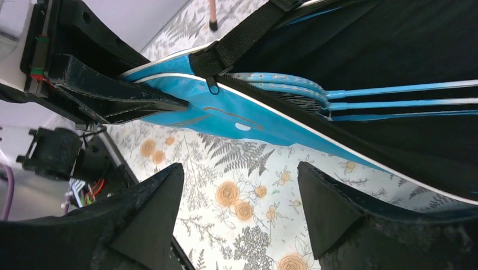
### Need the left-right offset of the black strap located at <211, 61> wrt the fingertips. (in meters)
0.023 m to the left

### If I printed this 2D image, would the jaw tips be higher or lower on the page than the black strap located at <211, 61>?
lower

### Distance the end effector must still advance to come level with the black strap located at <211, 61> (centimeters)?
8.7 cm

